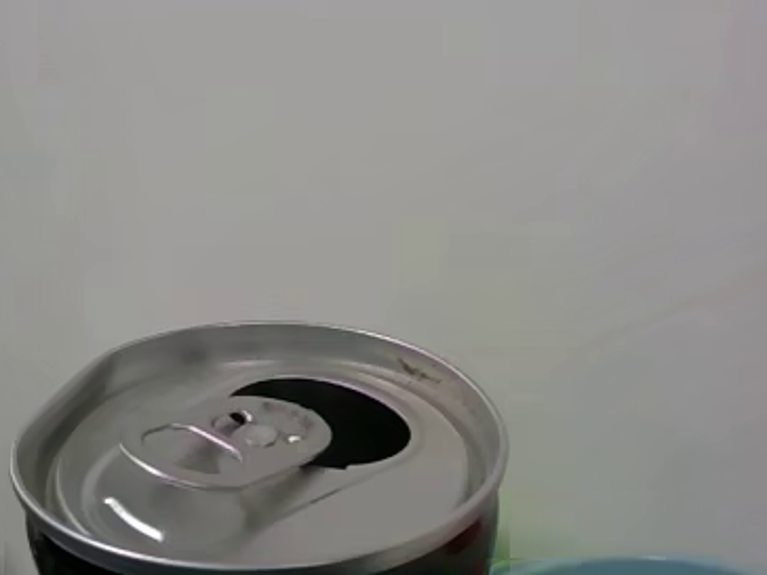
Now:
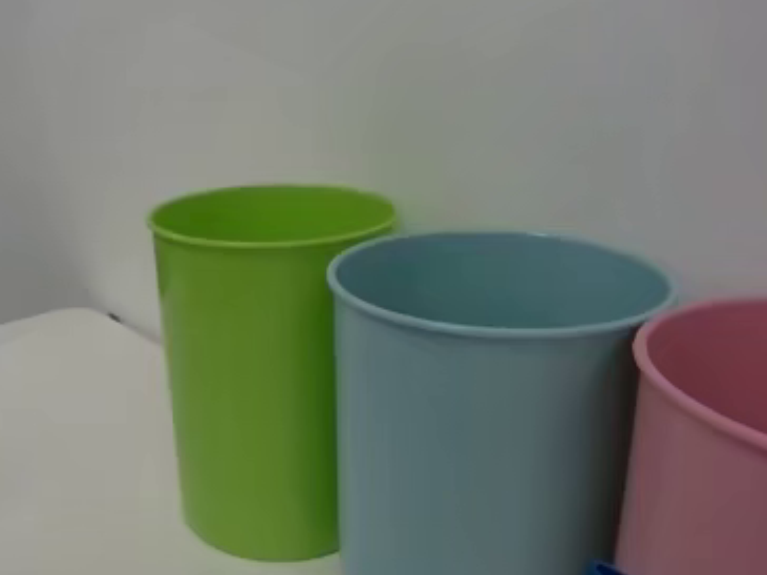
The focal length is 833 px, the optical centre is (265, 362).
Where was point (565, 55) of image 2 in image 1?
[625, 361]
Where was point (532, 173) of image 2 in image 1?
[616, 480]
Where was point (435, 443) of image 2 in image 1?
out of view
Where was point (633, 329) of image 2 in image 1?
out of view
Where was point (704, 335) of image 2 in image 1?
out of view
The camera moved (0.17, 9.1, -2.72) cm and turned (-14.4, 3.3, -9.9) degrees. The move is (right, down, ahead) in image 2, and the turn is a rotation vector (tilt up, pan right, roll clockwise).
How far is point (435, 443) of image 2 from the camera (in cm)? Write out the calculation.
Same point in image 1: out of view, so can't triangulate
Estimated depth ≈ 36.5 cm
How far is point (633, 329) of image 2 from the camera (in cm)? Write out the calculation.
Same point in image 1: out of view, so can't triangulate
Estimated depth ≈ 33.6 cm
